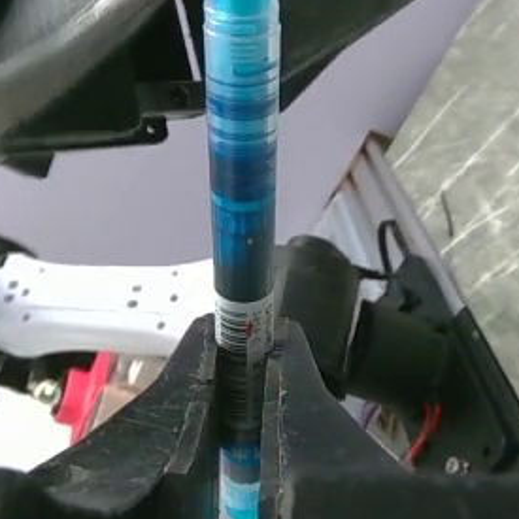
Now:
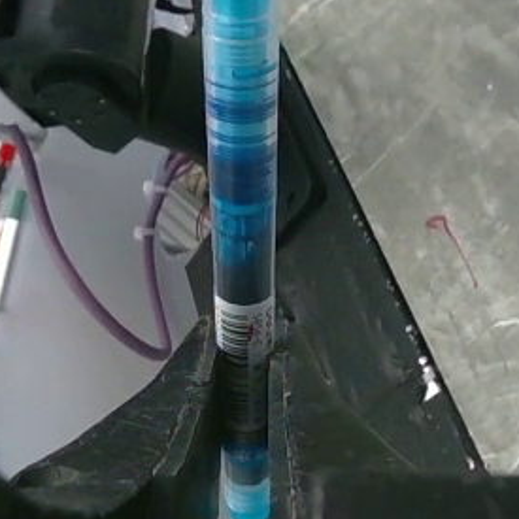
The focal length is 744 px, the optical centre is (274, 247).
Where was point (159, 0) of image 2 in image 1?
[359, 272]
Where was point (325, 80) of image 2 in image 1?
[511, 342]
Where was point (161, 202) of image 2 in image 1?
hidden
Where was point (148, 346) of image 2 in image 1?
out of view
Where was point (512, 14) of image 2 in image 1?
out of view
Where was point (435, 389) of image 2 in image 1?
out of view
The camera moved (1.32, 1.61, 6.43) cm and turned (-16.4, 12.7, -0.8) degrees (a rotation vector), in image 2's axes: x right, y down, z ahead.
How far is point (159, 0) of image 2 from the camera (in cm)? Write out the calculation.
Match in image 1: (359, 272)
Lens distortion: small
Corrected for the turn = (359, 272) rotated by (16.4, -12.7, 0.8) degrees = (193, 54)
Disparity in y = 54 - 0 = 54 px
Pixels from centre = 54 - 247 = -193 px
Depth = (focal length × move down - pixels from centre × move ahead) / disparity = (744 × 1.61 - (-193) × 6.43) / 54 = (1197.84 - (-1240.99)) / 54 = 2438.83 / 54 = 45.2 cm
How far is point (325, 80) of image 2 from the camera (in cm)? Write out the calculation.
Match in image 1: (511, 342)
Lens distortion: small
Corrected for the turn = (511, 342) rotated by (16.4, -12.7, 0.8) degrees = (338, 129)
Disparity in y = 129 - 80 = 49 px
Pixels from centre = 129 - 247 = -118 px
Depth = (focal length × move down - pixels from centre × move ahead) / disparity = (744 × 1.61 - (-118) × 6.43) / 49 = (1197.84 - (-758.74)) / 49 = 1956.58 / 49 = 39.9 cm
